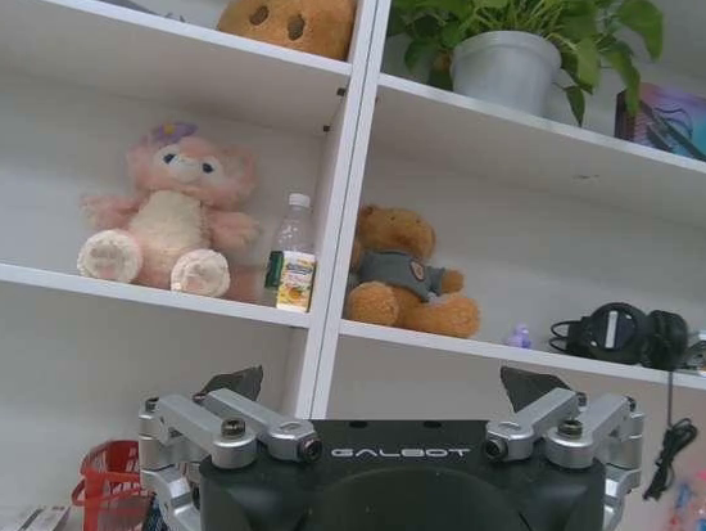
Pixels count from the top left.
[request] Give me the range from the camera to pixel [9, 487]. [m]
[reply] 0.755
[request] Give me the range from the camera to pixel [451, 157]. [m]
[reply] 0.906
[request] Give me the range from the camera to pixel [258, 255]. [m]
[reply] 0.850
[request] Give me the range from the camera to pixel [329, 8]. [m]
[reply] 0.749
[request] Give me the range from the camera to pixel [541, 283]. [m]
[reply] 0.983
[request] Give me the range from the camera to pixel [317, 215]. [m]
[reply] 0.774
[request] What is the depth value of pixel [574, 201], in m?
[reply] 1.015
